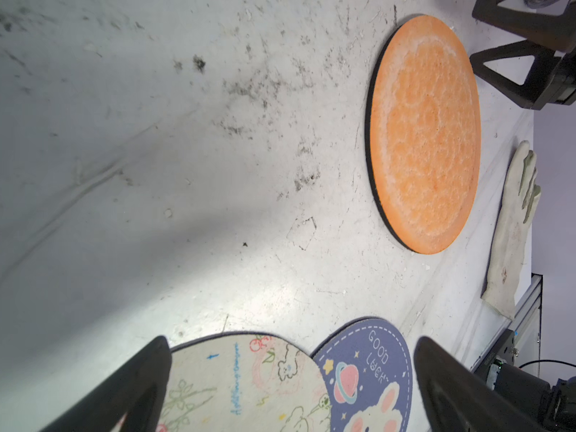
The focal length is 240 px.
**When adding a border on one side to centre the orange coaster at pixel (x=422, y=134), which side gets the border, right or left? Return JSON.**
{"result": "right"}

**Suppose you trimmed away the left half of the picture. Would most of the orange coaster at pixel (x=422, y=134) remain? Return JSON.**
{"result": "yes"}

